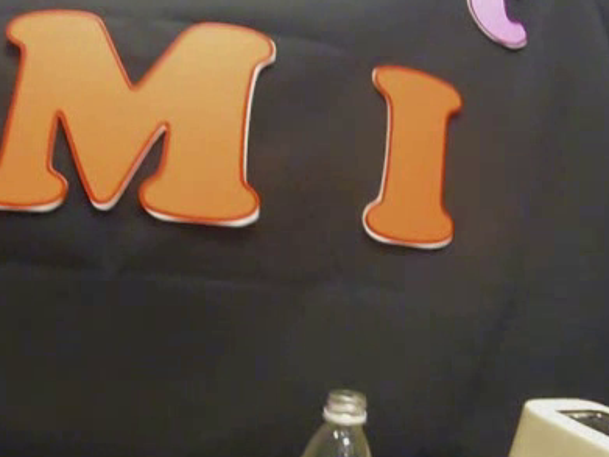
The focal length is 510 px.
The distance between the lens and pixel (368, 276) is 25 in.
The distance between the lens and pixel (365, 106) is 26 in.
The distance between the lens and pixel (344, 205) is 25 in.
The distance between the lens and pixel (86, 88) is 21 in.
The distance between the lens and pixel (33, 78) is 20 in.
